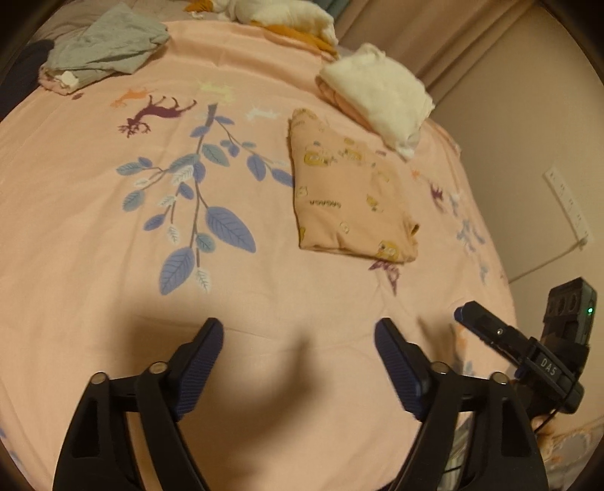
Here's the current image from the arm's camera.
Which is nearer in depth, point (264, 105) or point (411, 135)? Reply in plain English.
Going with point (264, 105).
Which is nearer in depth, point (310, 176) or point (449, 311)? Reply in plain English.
Going with point (310, 176).
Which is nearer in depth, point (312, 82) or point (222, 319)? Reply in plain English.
Going with point (222, 319).
